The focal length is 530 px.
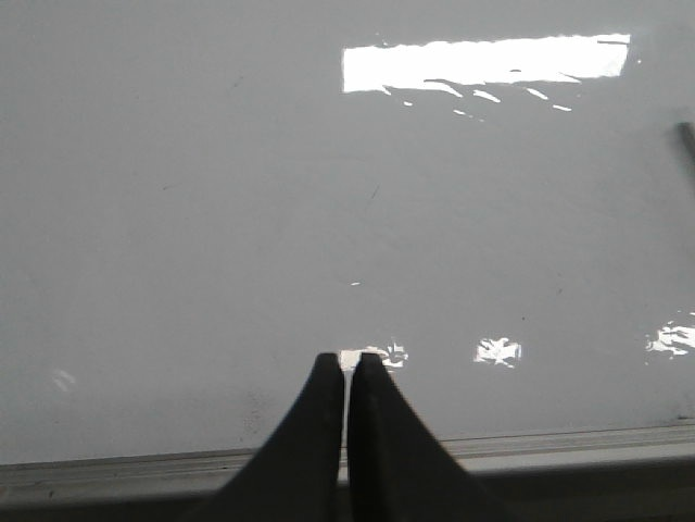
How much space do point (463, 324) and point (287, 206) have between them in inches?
4.32

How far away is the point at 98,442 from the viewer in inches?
9.80

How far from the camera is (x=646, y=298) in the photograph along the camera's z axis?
11.05 inches

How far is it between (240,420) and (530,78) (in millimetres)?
246

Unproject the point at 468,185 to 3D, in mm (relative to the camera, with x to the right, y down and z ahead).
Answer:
(66, -29, 293)

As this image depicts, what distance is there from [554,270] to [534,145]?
0.237ft

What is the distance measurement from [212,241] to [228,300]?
3.2 cm

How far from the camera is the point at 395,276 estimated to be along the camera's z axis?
277 mm

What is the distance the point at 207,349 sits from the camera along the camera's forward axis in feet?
0.858

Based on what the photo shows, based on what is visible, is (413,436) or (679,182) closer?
(413,436)

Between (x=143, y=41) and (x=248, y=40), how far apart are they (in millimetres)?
58

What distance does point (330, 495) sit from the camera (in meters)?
0.066

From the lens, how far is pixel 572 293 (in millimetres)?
279

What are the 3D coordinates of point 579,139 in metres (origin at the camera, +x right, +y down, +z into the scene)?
(0.131, -0.056, 0.305)

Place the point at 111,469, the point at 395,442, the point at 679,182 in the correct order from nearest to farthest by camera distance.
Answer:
the point at 395,442
the point at 111,469
the point at 679,182

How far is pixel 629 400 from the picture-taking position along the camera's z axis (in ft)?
0.874

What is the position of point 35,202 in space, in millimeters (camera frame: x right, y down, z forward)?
(-160, -19, 276)

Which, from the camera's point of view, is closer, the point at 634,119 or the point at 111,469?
the point at 111,469

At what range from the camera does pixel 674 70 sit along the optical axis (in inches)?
12.69

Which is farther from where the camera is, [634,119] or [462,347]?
[634,119]

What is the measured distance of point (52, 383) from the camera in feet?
0.832

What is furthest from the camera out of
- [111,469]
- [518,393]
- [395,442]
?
[518,393]

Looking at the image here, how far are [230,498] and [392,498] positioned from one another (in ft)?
0.063
